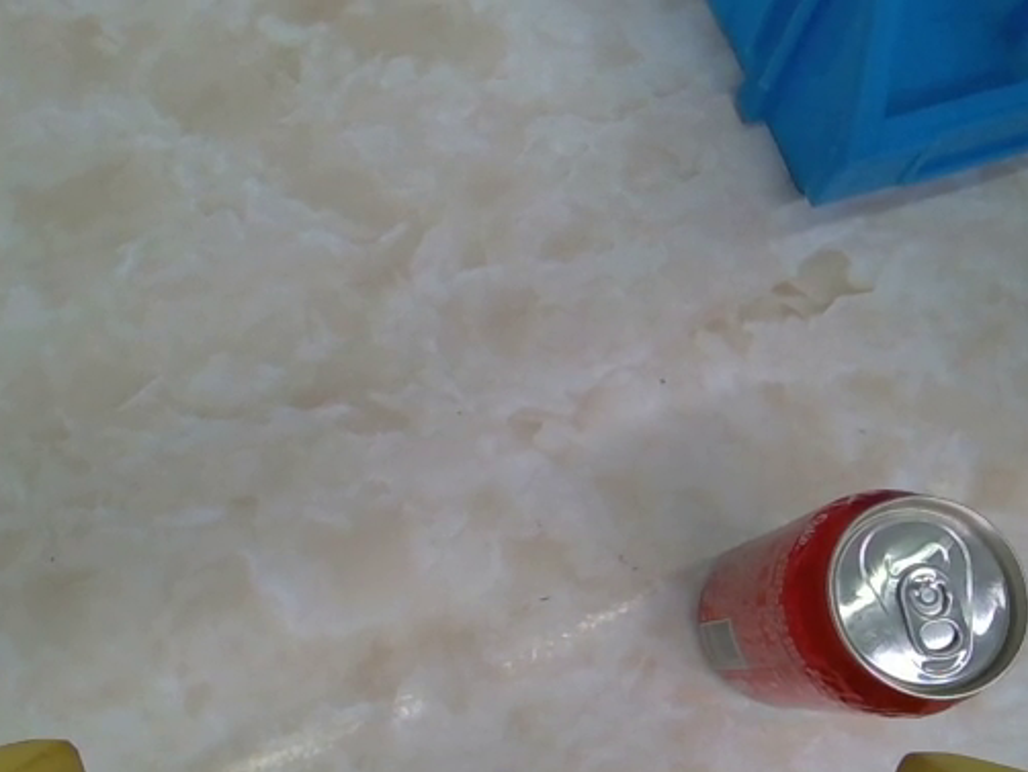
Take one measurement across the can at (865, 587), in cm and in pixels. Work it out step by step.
Real size ≈ 6.0 cm
Endpoints: (854, 708), (875, 492)
Apparent size = √((875 - 854)² + (708 - 492)²) = 217 px
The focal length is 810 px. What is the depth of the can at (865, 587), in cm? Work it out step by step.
Depth = focal length · real size / apparent size = 810 · 6.0 / 217 = 22.4 cm
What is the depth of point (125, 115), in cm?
37.1
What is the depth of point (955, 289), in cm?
36.0
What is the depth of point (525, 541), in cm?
33.0
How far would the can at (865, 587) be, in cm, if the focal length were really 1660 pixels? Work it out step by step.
Depth = focal length · real size / apparent size = 1660 · 6.0 / 217 = 45.9 cm
